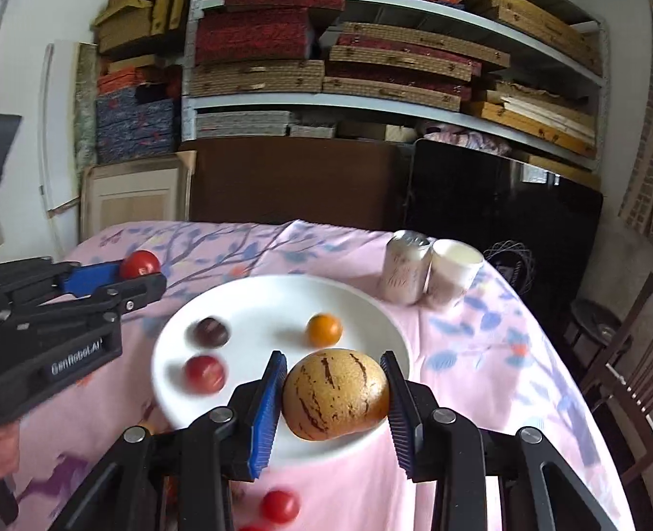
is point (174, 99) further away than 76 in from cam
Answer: No
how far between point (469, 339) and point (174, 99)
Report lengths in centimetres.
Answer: 142.1 cm
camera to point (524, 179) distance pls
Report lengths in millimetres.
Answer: 955 mm
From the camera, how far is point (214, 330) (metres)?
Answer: 0.302 m
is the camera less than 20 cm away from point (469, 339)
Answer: No
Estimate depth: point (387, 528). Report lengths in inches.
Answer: 6.0 in
